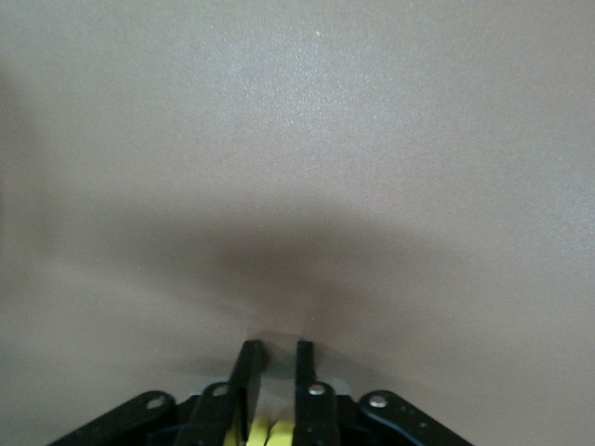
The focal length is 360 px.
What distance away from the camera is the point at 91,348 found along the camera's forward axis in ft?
0.52

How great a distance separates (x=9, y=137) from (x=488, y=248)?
0.20 m

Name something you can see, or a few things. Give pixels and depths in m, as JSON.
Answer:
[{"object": "yellow letter", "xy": [265, 432], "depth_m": 0.164}]

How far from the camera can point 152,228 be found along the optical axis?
0.15m

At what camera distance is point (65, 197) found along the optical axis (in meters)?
0.15

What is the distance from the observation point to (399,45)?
5.51 inches

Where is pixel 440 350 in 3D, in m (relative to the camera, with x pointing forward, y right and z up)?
(0.160, 0.062, -0.055)

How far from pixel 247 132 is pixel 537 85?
0.386 ft

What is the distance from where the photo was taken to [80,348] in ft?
0.52

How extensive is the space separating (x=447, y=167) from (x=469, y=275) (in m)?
0.05

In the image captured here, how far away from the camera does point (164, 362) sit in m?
0.16

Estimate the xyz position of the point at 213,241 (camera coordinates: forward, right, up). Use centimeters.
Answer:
(15.1, -3.6, -0.6)

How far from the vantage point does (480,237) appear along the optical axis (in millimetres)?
152

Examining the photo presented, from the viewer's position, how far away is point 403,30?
139mm

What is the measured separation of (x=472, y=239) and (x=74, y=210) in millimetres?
167
